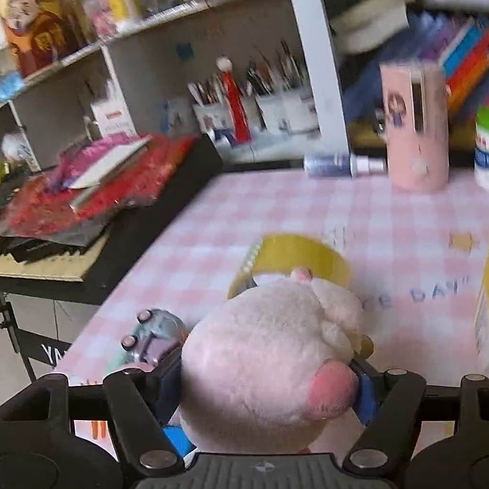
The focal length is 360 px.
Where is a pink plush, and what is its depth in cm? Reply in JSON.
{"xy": [266, 372], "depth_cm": 10.7}
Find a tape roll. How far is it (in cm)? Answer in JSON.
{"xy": [276, 253], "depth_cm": 25.6}
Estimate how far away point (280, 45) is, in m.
0.666
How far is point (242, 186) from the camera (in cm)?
54.6
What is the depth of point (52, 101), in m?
0.828
